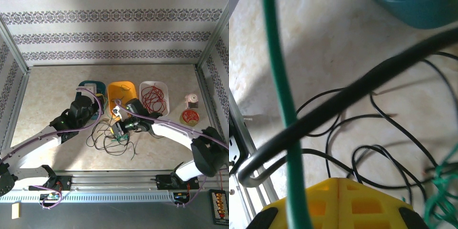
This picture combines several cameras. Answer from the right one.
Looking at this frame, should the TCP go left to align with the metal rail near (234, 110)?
yes

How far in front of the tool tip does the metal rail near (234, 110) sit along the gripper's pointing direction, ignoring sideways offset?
Still 28.8 cm.

